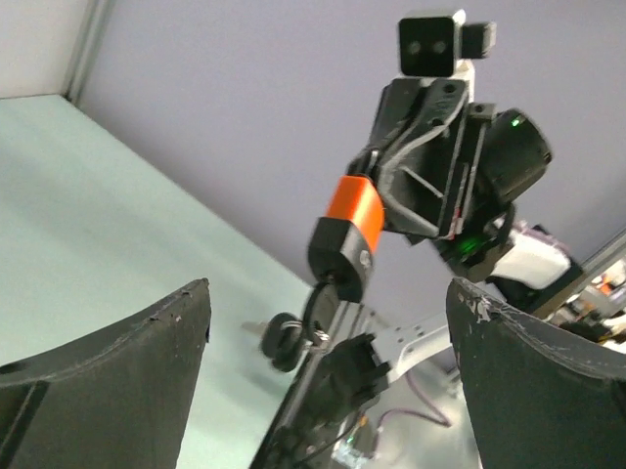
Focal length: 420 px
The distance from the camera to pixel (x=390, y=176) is twenty-one centimetres.
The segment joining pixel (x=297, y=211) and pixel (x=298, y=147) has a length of thirteen centimetres.
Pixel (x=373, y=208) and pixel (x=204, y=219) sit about sixty-nine centimetres from each other.
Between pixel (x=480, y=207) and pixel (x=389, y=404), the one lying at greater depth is pixel (x=389, y=404).
